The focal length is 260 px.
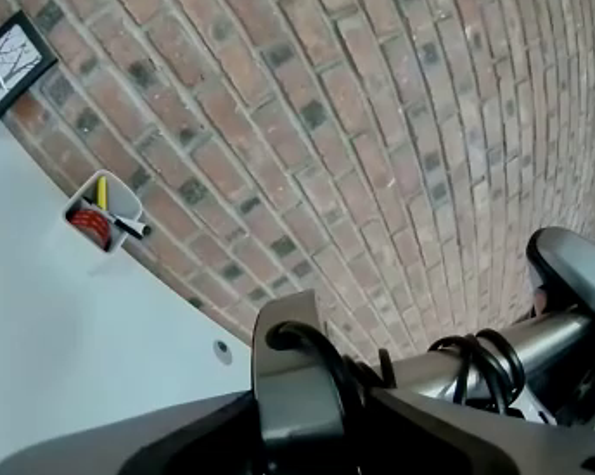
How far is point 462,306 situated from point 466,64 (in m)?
0.777

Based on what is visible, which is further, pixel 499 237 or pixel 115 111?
pixel 499 237

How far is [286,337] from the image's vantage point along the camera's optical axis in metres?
0.095

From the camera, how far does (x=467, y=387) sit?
11.0cm

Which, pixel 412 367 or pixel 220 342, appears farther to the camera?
pixel 220 342

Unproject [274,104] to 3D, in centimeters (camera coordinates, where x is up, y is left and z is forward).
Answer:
(20.5, 3.7, 38.5)

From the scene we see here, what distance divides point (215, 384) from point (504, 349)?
46.6cm

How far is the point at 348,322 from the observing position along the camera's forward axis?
0.698 meters

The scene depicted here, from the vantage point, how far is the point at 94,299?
0.317 meters

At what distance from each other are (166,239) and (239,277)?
0.163 metres

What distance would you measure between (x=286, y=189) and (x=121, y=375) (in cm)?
38.3

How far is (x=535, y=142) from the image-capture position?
519mm

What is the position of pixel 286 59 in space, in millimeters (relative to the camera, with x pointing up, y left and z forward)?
(264, 19, 354)

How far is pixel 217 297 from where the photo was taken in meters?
0.549

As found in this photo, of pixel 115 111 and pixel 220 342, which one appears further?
pixel 220 342

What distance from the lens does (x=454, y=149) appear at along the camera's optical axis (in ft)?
1.598

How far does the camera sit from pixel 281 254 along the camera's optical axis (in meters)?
0.529

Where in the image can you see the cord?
[486,363]
